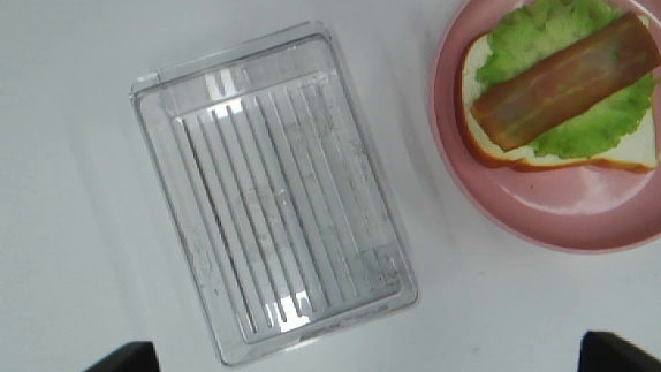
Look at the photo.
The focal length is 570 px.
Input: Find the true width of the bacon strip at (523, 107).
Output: Somewhere near 44mm.
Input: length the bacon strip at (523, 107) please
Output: 123mm or so.
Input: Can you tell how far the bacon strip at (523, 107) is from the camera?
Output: It's about 378mm away.
